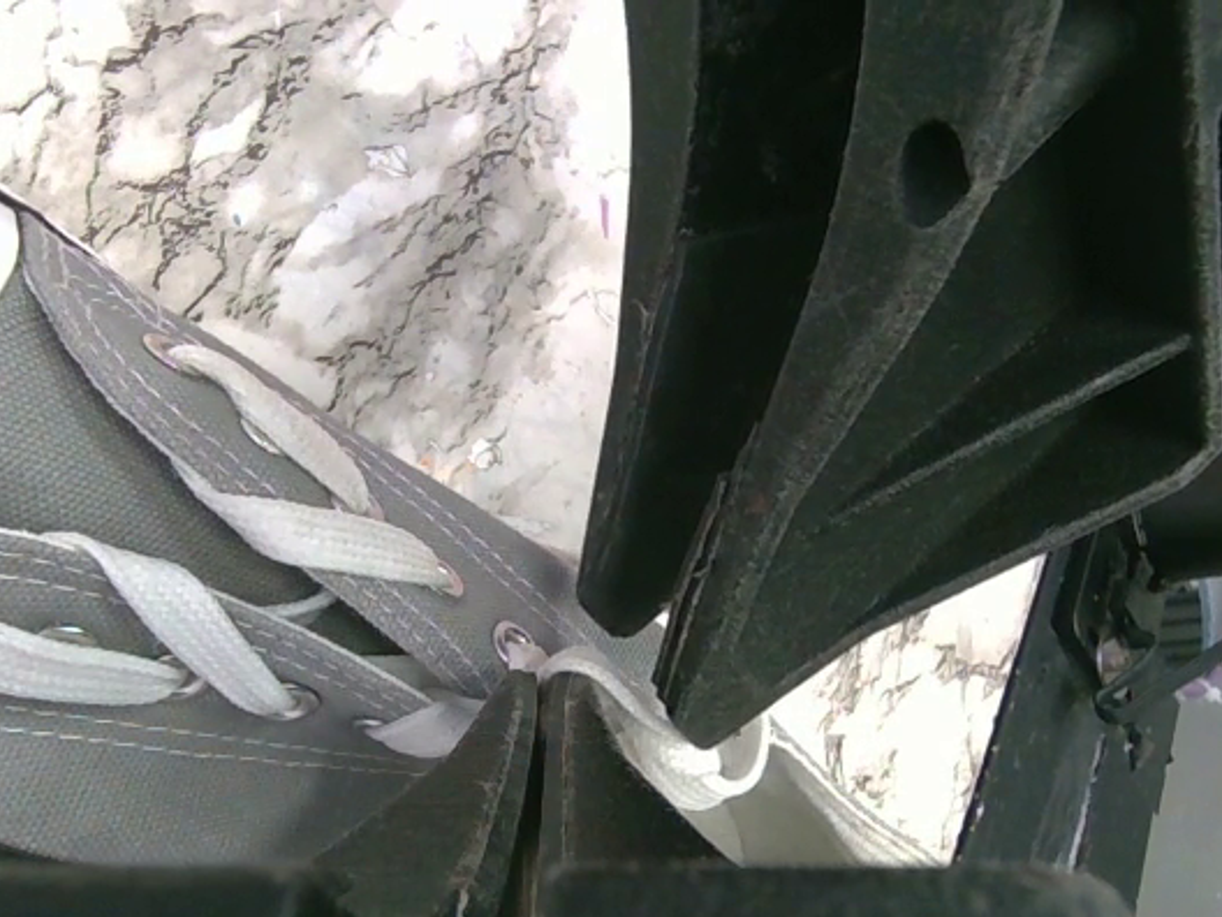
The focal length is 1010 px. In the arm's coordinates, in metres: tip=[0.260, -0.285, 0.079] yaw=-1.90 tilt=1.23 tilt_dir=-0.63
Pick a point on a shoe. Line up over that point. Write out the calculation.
Shoe: at (52, 612)
Where the gripper would land: (548, 694)
Gap right in the image ~ -0.064 m
Gap up in the image ~ 0.008 m
Image right, in the arm's axes = (cos(yaw), sin(yaw)) = (cos(-1.90), sin(-1.90)) = (-0.323, -0.946)
Image up, in the arm's axes = (-sin(yaw), cos(yaw)) = (0.946, -0.323)
Move = gap right * image right + gap up * image up = -0.064 * (-0.323, -0.946) + 0.008 * (0.946, -0.323) = (0.028, 0.058) m
New position = tip + move = (0.260, -0.285) + (0.028, 0.058) = (0.288, -0.227) m
Length of the move = sqrt(0.028**2 + 0.058**2) = 0.064 m
Lined up before moving (within 0.02 m)? 0.064 >= 0.02, so no
